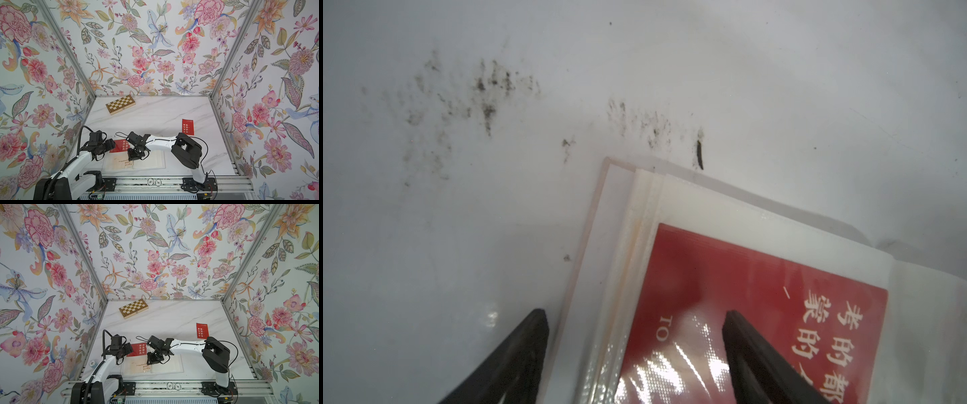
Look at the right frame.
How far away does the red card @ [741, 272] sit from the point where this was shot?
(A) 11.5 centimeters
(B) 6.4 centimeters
(A)

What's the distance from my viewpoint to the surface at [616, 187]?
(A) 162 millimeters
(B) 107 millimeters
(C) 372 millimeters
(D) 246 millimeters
(B)

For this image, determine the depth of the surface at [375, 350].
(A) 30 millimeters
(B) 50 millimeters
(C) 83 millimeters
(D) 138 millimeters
(C)

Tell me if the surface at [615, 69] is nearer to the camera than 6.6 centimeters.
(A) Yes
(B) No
(B)

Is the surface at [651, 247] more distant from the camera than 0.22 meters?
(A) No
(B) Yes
(A)

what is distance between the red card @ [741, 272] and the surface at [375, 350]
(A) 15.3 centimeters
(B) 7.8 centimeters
(A)

